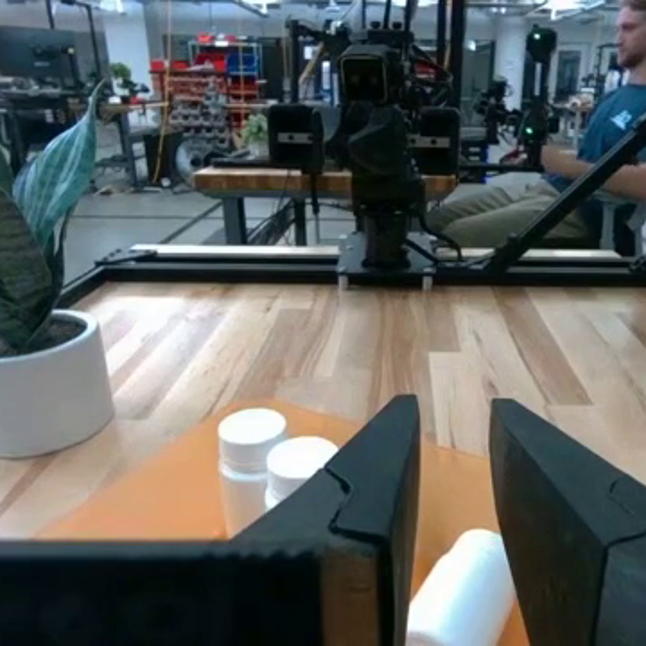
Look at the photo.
What is the two-direction offset between the gripper axis and the bottle @ (253, 429)?
Left by 93 mm and down by 102 mm
How much does the wrist need to advance for the fingertips to be even with the bottle @ (253, 429)?
~176 mm
